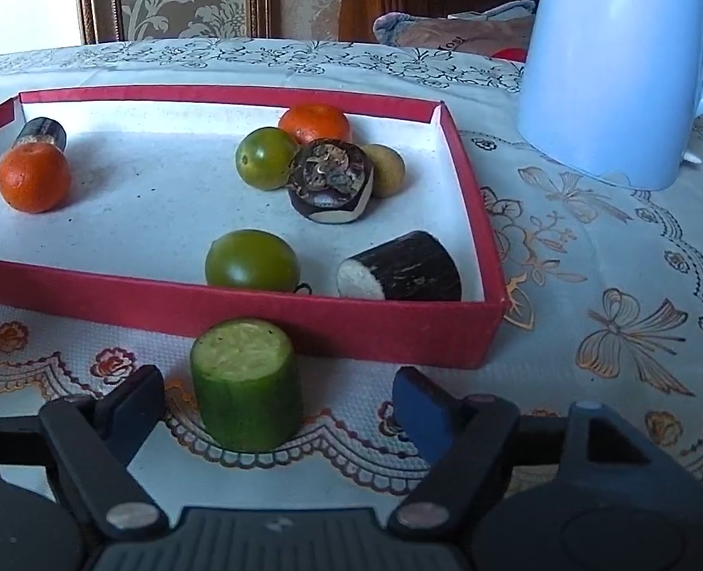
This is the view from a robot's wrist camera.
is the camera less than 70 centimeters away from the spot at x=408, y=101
Yes
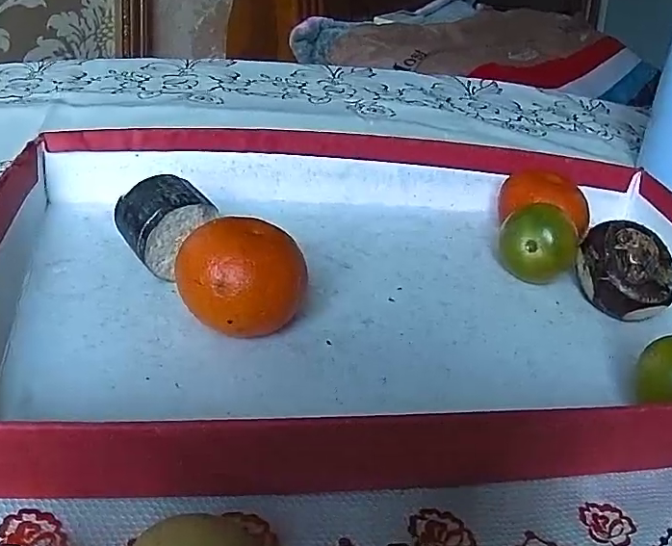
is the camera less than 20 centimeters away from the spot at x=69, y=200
No
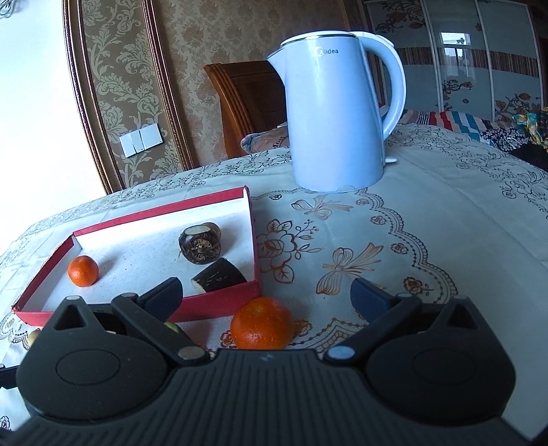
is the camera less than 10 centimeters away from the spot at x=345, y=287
No
